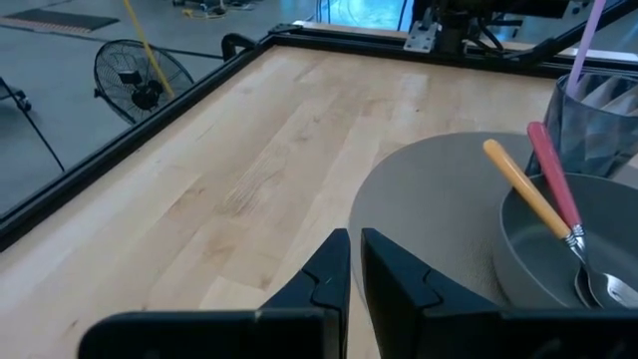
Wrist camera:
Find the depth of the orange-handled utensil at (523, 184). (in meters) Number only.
0.264

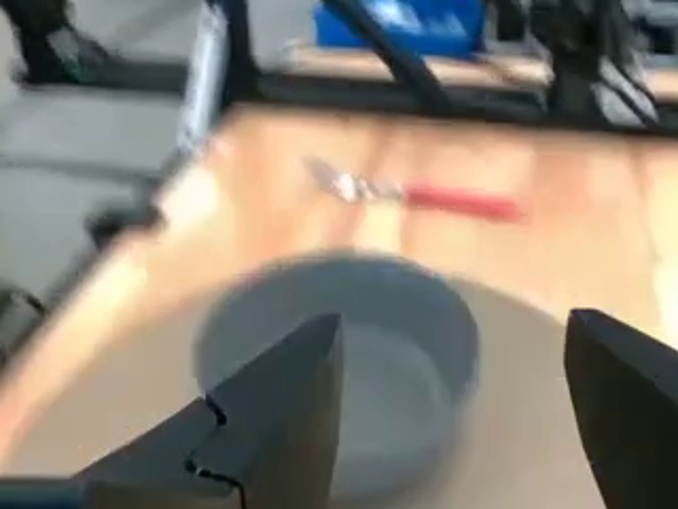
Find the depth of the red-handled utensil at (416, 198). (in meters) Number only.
0.621

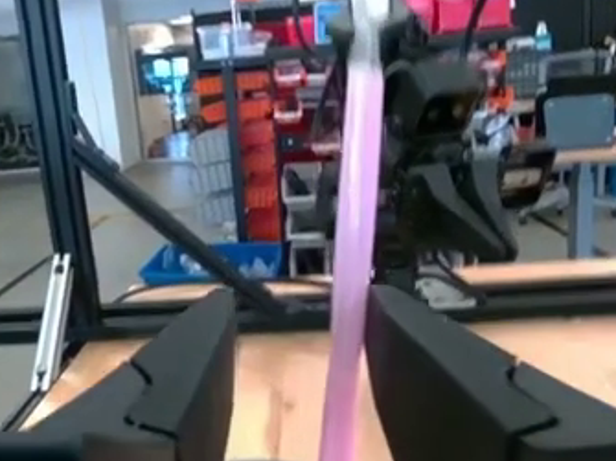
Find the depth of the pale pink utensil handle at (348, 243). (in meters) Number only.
0.120

